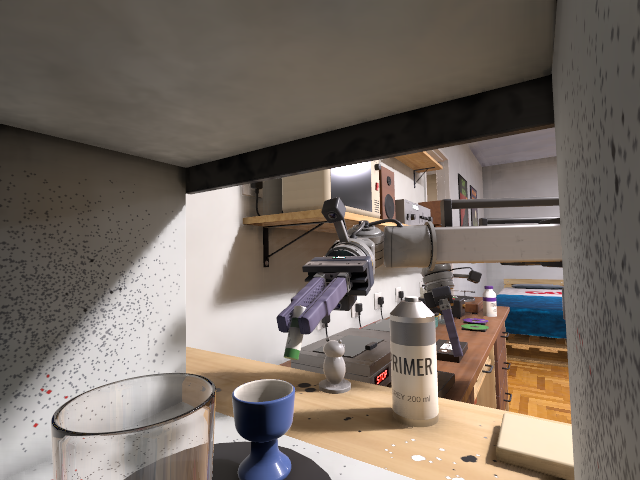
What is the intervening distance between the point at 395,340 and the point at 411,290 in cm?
198.1

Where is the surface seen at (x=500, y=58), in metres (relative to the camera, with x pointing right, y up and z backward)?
(0.115, 0.115, -0.214)

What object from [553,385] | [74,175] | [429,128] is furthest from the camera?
[553,385]

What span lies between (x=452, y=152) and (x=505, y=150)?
5.548ft

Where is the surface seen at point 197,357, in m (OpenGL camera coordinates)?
(-0.238, -0.228, -0.656)

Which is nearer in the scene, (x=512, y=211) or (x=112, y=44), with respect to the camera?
(x=112, y=44)

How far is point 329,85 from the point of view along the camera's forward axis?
9.60 inches

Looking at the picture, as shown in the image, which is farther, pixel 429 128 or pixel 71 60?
pixel 429 128

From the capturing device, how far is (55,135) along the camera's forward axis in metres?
0.33

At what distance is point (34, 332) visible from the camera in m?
0.31

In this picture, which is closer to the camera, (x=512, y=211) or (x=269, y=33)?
(x=269, y=33)

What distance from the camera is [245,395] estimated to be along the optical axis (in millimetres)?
284

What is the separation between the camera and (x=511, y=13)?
174 mm

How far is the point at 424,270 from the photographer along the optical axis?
31.58 inches

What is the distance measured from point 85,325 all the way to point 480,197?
5.81m

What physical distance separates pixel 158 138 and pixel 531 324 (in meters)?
3.71

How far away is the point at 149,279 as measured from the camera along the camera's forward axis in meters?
0.41

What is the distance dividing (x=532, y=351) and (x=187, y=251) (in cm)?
392.5

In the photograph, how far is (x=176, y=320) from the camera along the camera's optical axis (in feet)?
1.43

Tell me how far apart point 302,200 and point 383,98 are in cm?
70.9

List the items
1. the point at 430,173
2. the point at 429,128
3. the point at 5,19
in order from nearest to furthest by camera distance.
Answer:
the point at 5,19 < the point at 429,128 < the point at 430,173

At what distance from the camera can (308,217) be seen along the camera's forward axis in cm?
87.0

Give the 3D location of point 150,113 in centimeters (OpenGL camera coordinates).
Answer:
(-14.2, 10.6, -28.4)
